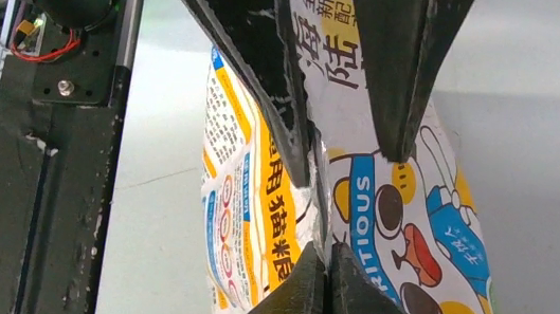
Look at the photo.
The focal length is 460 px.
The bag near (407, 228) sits three inches from the gripper's fingertips.
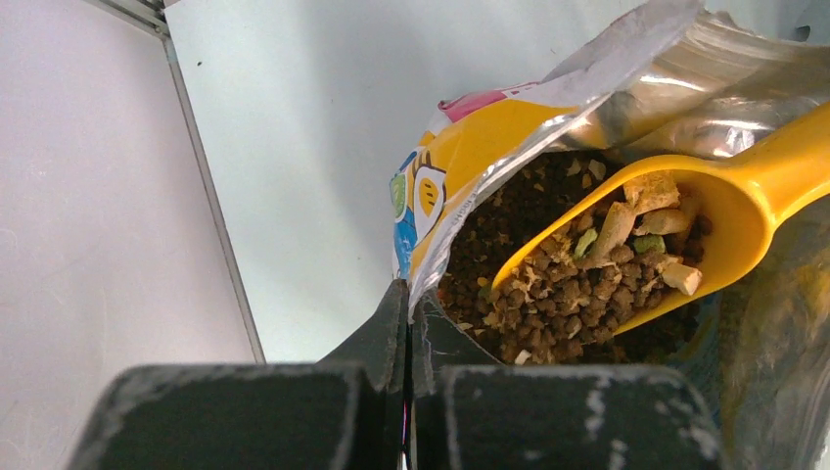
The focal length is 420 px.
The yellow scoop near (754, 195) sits five inches from the gripper's fingertips.
